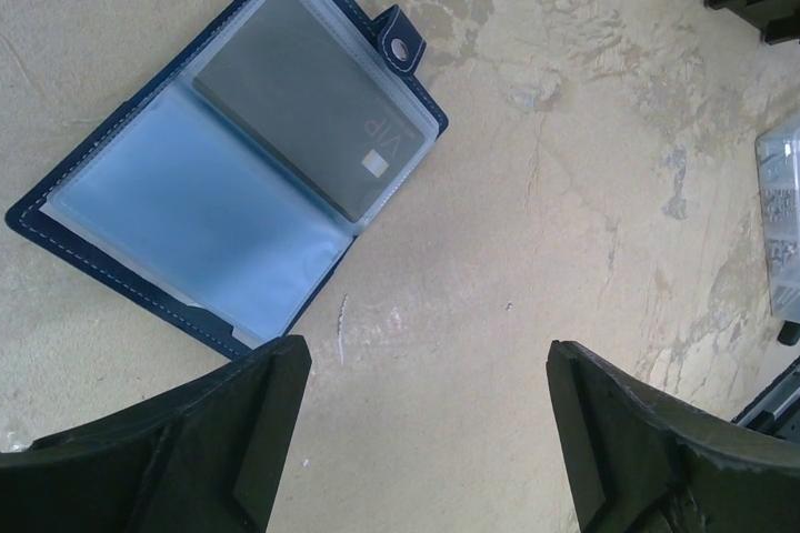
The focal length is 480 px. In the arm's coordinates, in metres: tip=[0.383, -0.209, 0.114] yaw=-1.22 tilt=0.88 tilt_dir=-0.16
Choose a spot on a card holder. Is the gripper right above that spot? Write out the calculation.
Card holder: pixel (196, 211)
Where the gripper would land: (327, 301)
Offset right in the image ≈ -0.057 m
Offset up in the image ≈ 0.043 m
Image right, in the arm's axes = (cos(yaw), sin(yaw)) = (cos(-1.22), sin(-1.22)) = (0.344, -0.939)
Image up, in the arm's axes = (-sin(yaw), cos(yaw)) = (0.939, 0.344)
Move = offset right × image right + offset up × image up = -0.057 × (0.344, -0.939) + 0.043 × (0.939, 0.344) = (0.021, 0.068) m
Goal = tip + move = (0.383, -0.209) + (0.021, 0.068) = (0.404, -0.141) m
Distance to move = √(0.021² + 0.068²) = 0.071 m
Lined up (within 0.02 m)? 0.071 ≥ 0.02, so no
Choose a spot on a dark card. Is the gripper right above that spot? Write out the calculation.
Dark card: pixel (307, 106)
Where the gripper would land: (327, 301)
Offset right in the image ≈ -0.014 m
Offset up in the image ≈ 0.087 m
Image right, in the arm's axes = (cos(yaw), sin(yaw)) = (cos(-1.22), sin(-1.22)) = (0.344, -0.939)
Image up, in the arm's axes = (-sin(yaw), cos(yaw)) = (0.939, 0.344)
Move = offset right × image right + offset up × image up = -0.014 × (0.344, -0.939) + 0.087 × (0.939, 0.344) = (0.077, 0.043) m
Goal = tip + move = (0.383, -0.209) + (0.077, 0.043) = (0.460, -0.166) m
Distance to move = √(0.077² + 0.043²) = 0.088 m
Lined up (within 0.02 m)? 0.088 ≥ 0.02, so no
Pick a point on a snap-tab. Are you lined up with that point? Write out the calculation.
Snap-tab: pixel (401, 39)
Where the gripper would land: (327, 301)
Offset right in the image ≈ 0.027 m
Offset up in the image ≈ 0.121 m
Image right, in the arm's axes = (cos(yaw), sin(yaw)) = (cos(-1.22), sin(-1.22)) = (0.344, -0.939)
Image up, in the arm's axes = (-sin(yaw), cos(yaw)) = (0.939, 0.344)
Move = offset right × image right + offset up × image up = 0.027 × (0.344, -0.939) + 0.121 × (0.939, 0.344) = (0.123, 0.016) m
Goal = tip + move = (0.383, -0.209) + (0.123, 0.016) = (0.506, -0.193) m
Distance to move = √(0.123² + 0.016²) = 0.124 m
Lined up (within 0.02 m)? 0.124 ≥ 0.02, so no
